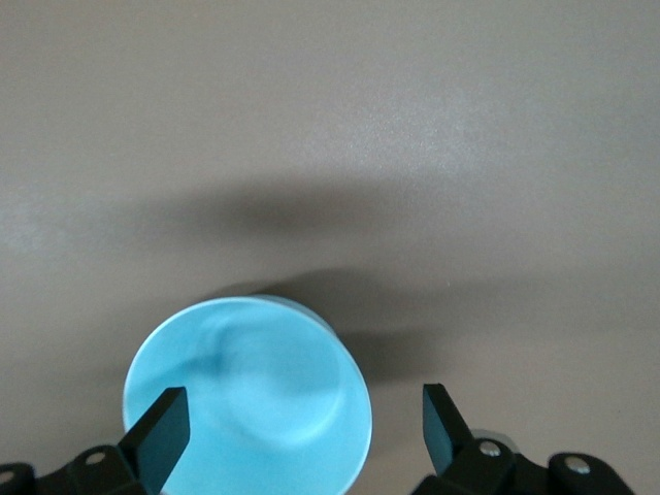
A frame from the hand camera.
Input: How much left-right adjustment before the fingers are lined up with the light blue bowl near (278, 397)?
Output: 2.1 cm left
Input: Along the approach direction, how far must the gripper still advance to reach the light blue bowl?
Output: 7.0 cm
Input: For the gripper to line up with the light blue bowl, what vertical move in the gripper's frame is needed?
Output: 3.7 cm down
